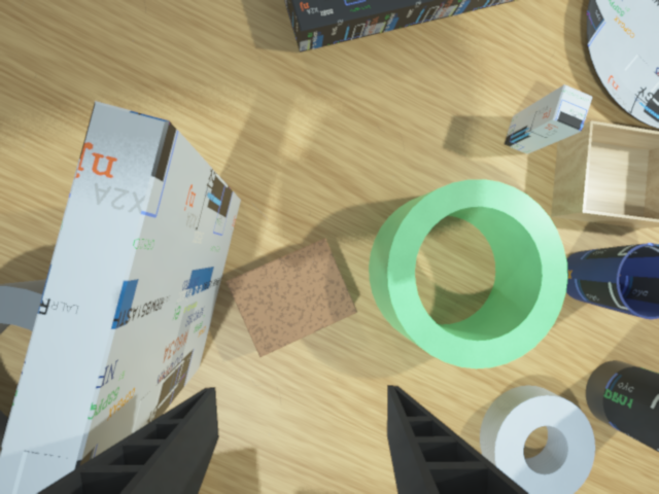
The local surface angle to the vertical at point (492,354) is 90 degrees.
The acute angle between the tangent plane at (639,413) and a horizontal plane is 90 degrees.
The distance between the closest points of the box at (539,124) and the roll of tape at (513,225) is 5 centimetres.
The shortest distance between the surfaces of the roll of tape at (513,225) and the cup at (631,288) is 3 centimetres.
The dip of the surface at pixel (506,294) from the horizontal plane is 90 degrees.
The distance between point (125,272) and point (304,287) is 13 centimetres.
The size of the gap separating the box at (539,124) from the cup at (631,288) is 8 centimetres.
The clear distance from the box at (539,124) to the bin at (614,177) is 2 centimetres.
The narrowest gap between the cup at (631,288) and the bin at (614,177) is 2 centimetres.
